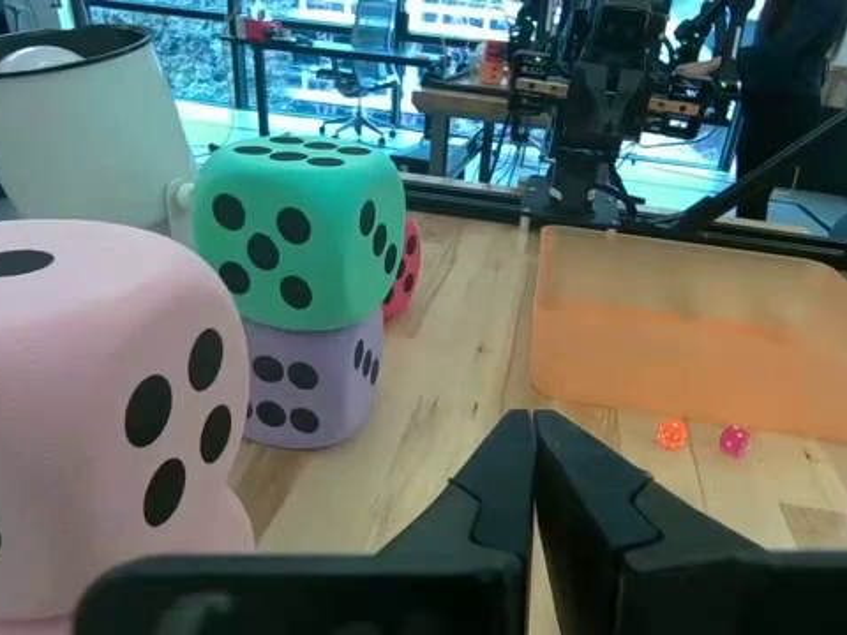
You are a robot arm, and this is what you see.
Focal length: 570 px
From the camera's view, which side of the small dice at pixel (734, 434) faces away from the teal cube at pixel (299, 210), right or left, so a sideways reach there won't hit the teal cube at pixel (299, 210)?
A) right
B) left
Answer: A) right
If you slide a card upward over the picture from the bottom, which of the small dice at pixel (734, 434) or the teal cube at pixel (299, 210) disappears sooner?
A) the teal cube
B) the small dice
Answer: B) the small dice
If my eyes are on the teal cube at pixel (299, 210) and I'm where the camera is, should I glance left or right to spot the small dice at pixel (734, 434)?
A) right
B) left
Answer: A) right
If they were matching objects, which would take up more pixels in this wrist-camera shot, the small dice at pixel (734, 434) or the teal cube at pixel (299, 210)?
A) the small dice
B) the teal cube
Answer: B) the teal cube
